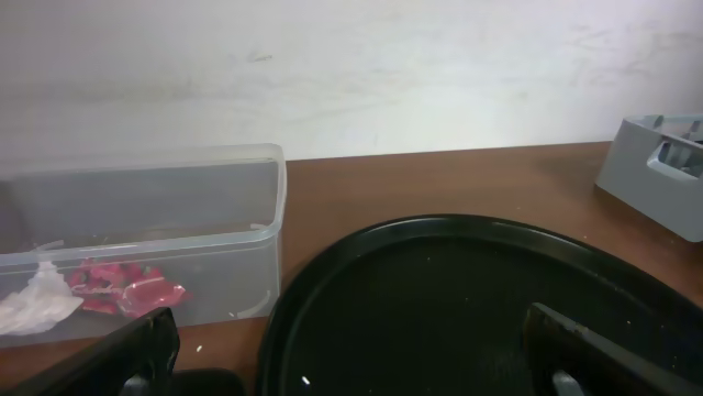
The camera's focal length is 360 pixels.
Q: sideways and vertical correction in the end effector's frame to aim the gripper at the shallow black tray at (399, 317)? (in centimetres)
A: right 4.2, then down 16.0
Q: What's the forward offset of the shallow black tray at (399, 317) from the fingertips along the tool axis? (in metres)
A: 0.166
